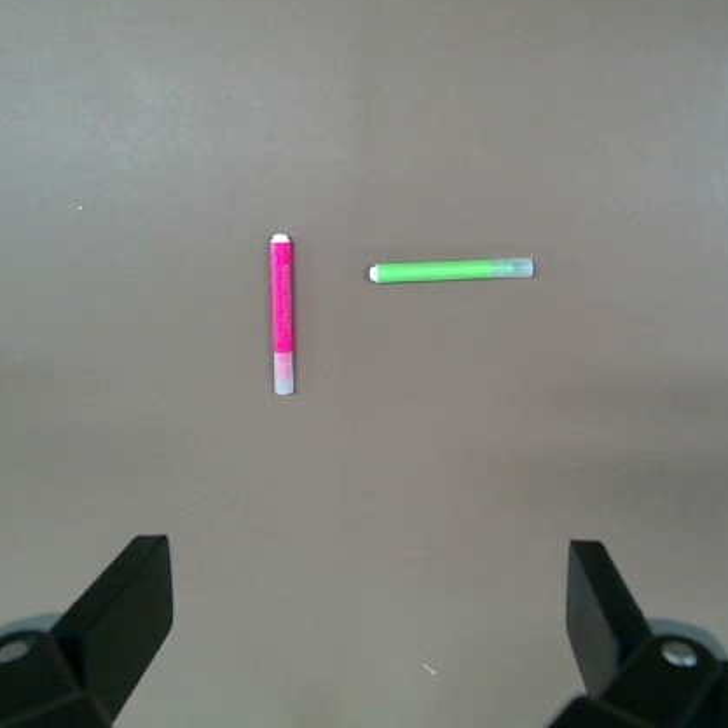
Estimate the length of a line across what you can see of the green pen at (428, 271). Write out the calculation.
Actual span ≈ 13.5 cm
Edge pixels: (369, 273), (533, 268)
Span in pixels = √((533 - 369)² + (273 - 268)²) = 164 px
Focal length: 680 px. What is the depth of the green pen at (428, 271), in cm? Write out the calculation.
Depth = focal length · actual span / span in pixels = 680 · 13.5 / 164 = 56.0 cm
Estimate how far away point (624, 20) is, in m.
0.53
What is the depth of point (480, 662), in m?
0.61
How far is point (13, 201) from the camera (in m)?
0.55
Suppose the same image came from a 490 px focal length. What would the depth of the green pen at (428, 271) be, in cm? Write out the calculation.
Depth = focal length · actual span / span in pixels = 490 · 13.5 / 164 = 40.3 cm
